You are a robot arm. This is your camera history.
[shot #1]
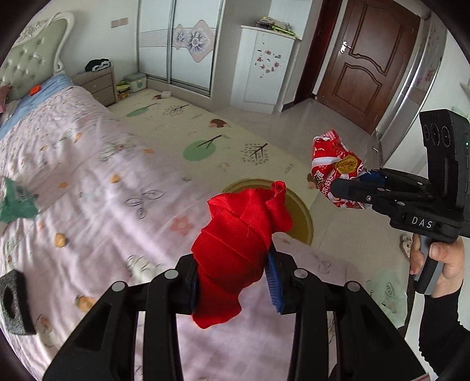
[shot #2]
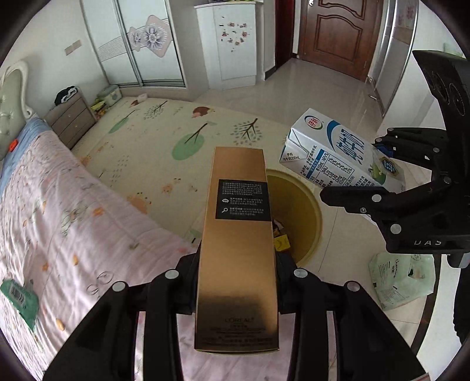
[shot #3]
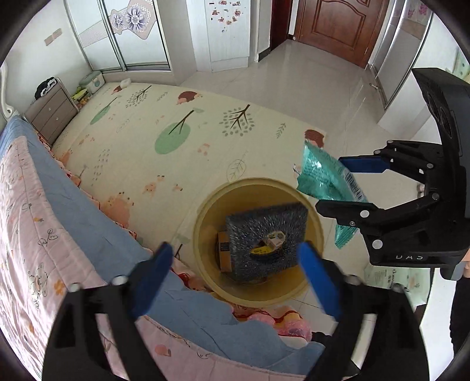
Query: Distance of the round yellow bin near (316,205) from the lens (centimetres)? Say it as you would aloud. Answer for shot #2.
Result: Forty-three centimetres.
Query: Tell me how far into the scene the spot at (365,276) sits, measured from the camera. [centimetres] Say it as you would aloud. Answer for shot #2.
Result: Fifty-six centimetres.
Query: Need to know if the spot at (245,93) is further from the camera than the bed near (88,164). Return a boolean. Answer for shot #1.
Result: True
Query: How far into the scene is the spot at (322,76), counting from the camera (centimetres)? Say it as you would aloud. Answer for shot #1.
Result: One hundred seventy-six centimetres.
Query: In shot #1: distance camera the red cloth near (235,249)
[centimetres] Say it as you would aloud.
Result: Nine centimetres.
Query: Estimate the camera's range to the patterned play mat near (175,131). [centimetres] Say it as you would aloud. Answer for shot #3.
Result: Eighty-two centimetres.
